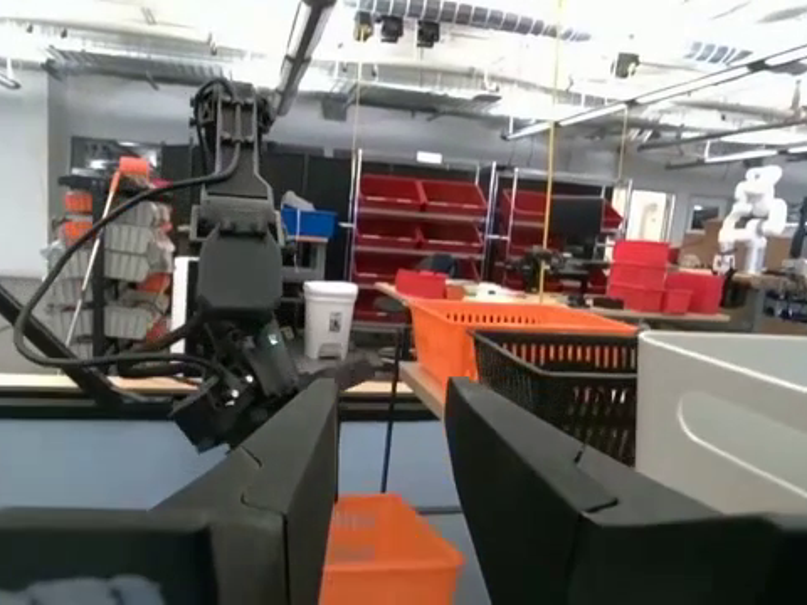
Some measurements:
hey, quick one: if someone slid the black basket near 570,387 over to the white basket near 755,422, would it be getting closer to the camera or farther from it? Closer
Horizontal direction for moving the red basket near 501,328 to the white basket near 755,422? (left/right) Right
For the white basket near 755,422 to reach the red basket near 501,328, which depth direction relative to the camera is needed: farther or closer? Farther
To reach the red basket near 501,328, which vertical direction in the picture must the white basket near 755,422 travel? Up
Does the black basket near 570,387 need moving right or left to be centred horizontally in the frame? Left
